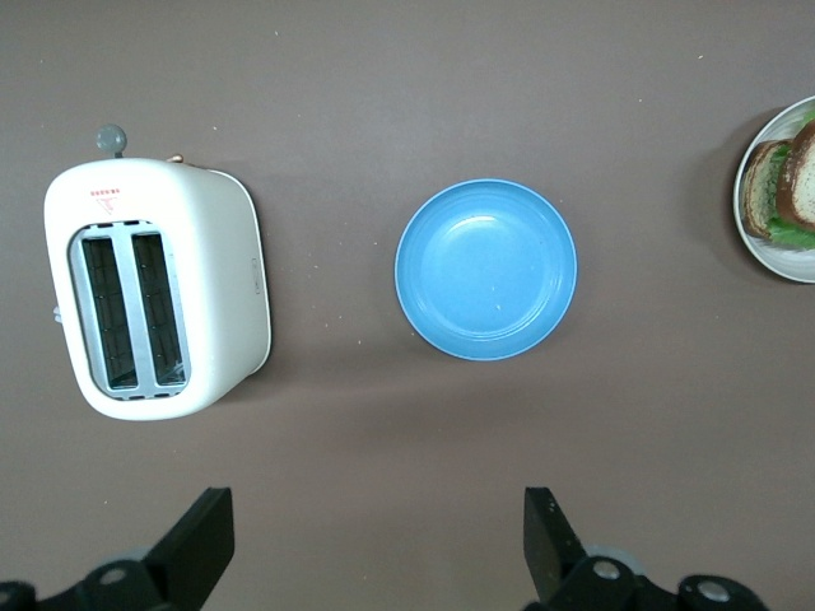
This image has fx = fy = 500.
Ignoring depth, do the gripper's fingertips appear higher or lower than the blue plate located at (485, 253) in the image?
The gripper's fingertips are lower in the image.
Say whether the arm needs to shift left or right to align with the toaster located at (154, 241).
It's left for the toaster.
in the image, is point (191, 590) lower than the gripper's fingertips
Yes.
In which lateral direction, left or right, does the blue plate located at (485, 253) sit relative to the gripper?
Right.
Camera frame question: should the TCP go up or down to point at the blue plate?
Needs to go up.
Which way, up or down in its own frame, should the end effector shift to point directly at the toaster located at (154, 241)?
You'd move up.
